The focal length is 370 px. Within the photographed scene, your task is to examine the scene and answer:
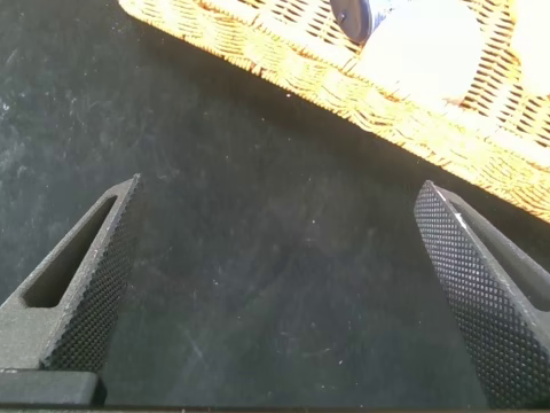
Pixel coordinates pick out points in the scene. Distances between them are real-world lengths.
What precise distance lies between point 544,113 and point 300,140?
16.3 cm

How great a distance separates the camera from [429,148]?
243 millimetres

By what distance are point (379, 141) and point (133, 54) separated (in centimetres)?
18.8

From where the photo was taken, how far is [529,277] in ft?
0.30

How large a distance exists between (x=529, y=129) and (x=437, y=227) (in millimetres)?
186

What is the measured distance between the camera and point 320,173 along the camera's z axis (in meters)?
0.26

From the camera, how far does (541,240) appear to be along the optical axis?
9.93 inches

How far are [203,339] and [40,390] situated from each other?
18.7 cm

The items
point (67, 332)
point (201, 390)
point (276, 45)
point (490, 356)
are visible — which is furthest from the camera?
point (201, 390)

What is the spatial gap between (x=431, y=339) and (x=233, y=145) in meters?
0.18

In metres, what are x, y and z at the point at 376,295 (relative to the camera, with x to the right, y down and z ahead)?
(0.066, 0.058, 0.246)

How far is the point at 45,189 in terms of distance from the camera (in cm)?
25.4

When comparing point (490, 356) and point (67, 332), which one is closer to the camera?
point (67, 332)

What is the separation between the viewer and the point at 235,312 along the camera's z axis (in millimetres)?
243

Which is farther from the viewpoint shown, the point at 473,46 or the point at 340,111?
the point at 340,111

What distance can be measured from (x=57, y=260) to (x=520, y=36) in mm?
278

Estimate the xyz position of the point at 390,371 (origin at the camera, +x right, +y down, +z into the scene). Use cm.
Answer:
(7.3, 10.4, 23.9)

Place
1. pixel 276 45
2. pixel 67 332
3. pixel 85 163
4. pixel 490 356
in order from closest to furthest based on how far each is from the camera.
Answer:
1. pixel 67 332
2. pixel 490 356
3. pixel 276 45
4. pixel 85 163

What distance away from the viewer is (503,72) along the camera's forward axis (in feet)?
0.85

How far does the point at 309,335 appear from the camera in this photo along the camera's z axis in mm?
241

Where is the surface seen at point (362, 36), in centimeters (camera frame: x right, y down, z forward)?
(5.5, -10.8, 24.0)

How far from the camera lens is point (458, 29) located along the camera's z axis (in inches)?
8.31
